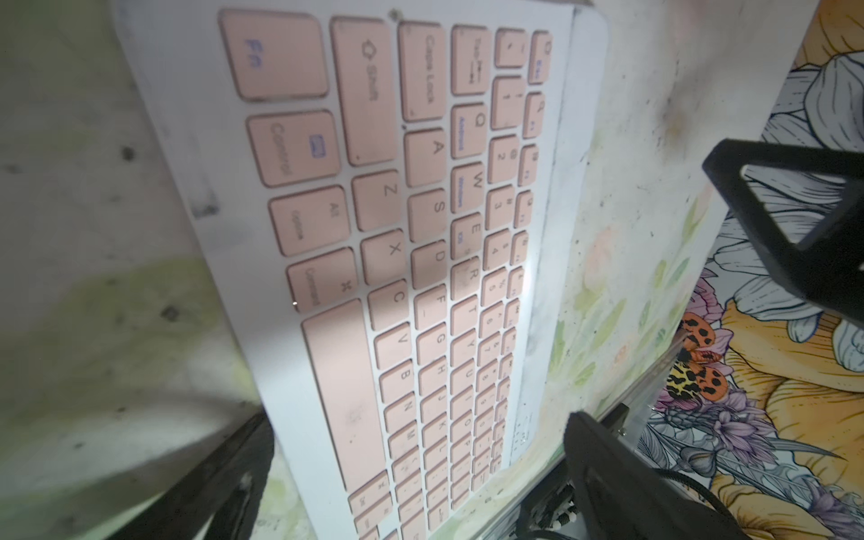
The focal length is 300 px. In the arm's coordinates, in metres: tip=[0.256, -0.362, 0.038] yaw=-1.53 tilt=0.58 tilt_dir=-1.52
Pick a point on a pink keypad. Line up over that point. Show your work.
Pink keypad: pixel (420, 256)
Going straight down, the gripper lands at: (382, 371)
Offset right in the picture ≈ 0.019 m
Offset up in the picture ≈ 0.040 m
Picture right, in the arm's axes = (cos(yaw), sin(yaw)) = (cos(-1.53), sin(-1.53)) = (0.041, -0.999)
Picture up, in the arm's axes = (-sin(yaw), cos(yaw)) = (0.999, 0.041)
Move = offset right × picture right + offset up × picture up = 0.019 × (0.041, -0.999) + 0.040 × (0.999, 0.041) = (0.041, -0.017) m
Target = tip + move = (0.256, -0.362) + (0.041, -0.017) = (0.297, -0.379) m
Distance to move = √(0.041² + (-0.017)²) = 0.044 m
Lined up before moving (within 0.02 m)? 0.044 ≥ 0.02, so no
